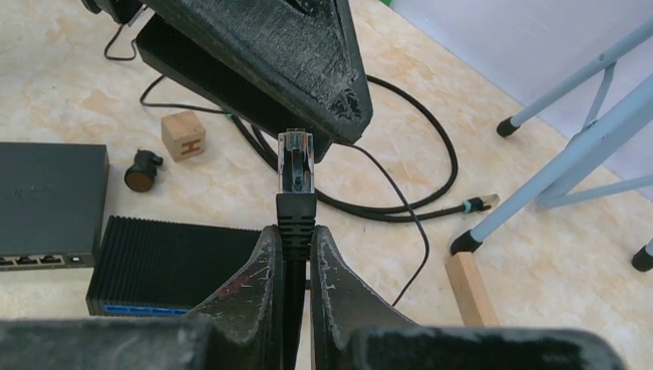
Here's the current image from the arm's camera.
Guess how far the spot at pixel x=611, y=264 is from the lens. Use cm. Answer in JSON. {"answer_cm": 45.8}
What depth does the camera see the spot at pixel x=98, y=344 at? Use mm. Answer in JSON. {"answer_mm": 32}
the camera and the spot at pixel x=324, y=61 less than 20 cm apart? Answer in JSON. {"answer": true}
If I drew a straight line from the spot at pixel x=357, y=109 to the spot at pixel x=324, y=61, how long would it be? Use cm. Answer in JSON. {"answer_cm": 1.5}
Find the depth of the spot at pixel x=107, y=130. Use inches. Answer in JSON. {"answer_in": 15.3}
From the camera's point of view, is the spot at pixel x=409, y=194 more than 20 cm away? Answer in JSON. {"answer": true}
